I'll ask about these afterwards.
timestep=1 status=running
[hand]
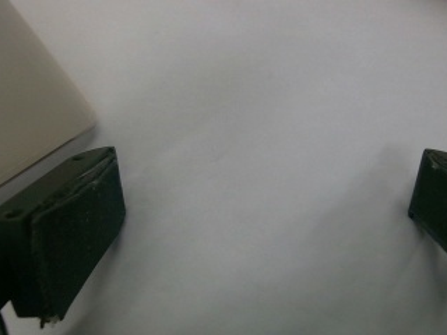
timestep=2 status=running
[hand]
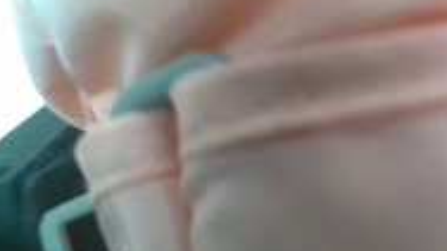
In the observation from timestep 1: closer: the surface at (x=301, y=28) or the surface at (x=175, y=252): the surface at (x=175, y=252)
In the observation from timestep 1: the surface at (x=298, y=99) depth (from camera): 115 mm
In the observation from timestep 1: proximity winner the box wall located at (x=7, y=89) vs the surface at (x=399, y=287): the surface at (x=399, y=287)
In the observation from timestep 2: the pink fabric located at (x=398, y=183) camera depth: 46 mm
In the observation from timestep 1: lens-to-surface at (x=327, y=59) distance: 122 mm
